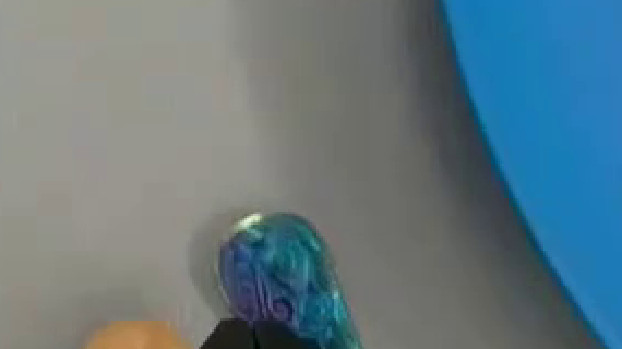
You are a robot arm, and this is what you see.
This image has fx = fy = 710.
How far away from the viewer does the point at (579,289) sit?
[1] 29.5 centimetres
[2] 11.8 centimetres
[3] 46.8 centimetres
[4] 18.7 centimetres
Answer: [2] 11.8 centimetres
What's the distance to the point at (129,201) from the camera position?
[1] 12.3 centimetres
[2] 5.7 centimetres
[3] 26.7 centimetres
Answer: [1] 12.3 centimetres
Estimate how far from the lens the point at (171,317) is.
[1] 46.2 centimetres
[2] 90.9 centimetres
[3] 23.5 centimetres
[4] 11.9 centimetres
Answer: [4] 11.9 centimetres
